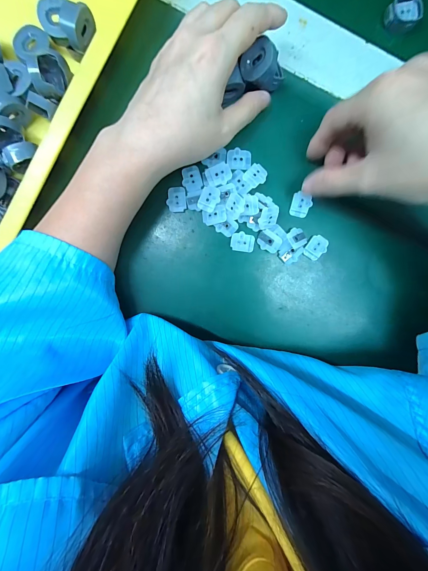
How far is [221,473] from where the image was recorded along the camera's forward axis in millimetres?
168

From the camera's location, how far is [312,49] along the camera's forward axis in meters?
0.221

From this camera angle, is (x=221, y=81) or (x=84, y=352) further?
(x=84, y=352)

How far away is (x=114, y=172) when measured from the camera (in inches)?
6.90

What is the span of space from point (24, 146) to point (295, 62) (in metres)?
0.242

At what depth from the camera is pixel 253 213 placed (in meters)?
0.219

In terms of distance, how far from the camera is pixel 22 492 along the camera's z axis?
0.377 ft

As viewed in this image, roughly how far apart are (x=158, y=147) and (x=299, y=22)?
17.4 centimetres

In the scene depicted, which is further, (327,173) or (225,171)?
(225,171)

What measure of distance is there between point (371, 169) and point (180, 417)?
0.656 feet

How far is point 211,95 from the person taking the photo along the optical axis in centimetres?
17.2

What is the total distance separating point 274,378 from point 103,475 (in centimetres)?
11.5

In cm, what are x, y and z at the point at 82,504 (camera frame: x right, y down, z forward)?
(-6.1, 10.1, 11.9)

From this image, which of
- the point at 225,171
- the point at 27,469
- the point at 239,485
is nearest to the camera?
the point at 27,469

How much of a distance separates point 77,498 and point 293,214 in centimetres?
24.2

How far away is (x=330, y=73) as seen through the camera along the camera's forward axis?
222 mm

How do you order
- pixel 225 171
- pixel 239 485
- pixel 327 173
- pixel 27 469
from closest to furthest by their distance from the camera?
pixel 27 469, pixel 239 485, pixel 327 173, pixel 225 171

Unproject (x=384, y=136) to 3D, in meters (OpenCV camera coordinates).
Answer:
(0.097, -0.084, 0.146)

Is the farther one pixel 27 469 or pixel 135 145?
pixel 135 145

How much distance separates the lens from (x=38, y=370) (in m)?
0.173

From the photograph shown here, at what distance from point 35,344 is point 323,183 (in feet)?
0.798

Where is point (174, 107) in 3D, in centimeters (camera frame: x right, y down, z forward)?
(-2.7, -11.8, 17.0)

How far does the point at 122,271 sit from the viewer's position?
239mm
